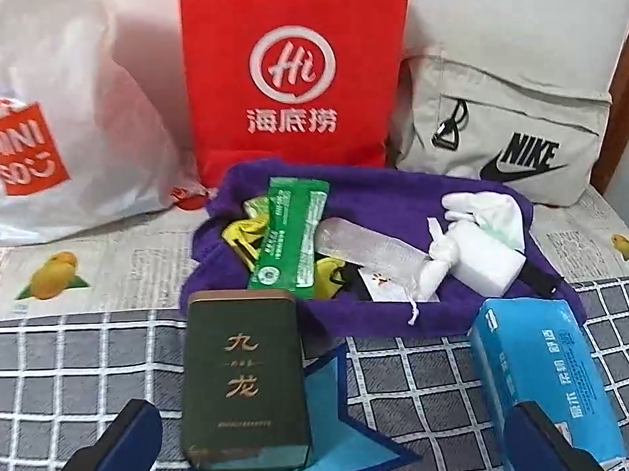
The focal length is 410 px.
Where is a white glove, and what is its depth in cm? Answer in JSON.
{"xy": [494, 212], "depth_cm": 41.3}
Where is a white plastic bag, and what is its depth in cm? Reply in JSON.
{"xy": [64, 148], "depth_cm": 30.3}
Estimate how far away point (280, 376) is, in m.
0.256
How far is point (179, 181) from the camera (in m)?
0.465
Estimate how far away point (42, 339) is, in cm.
29.4
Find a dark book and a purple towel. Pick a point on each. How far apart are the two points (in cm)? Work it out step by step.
Dark book: at (244, 391), depth: about 24.5 cm
Purple towel: at (386, 200), depth: about 48.3 cm
Difference in the image plane: about 20.5 cm
Depth difference = 48.3 - 24.5 = 23.8 cm
Total distance = sqrt(difference in the image plane^2 + depth difference^2) = sqrt(20.5^2 + 23.8^2) = 31.4 cm
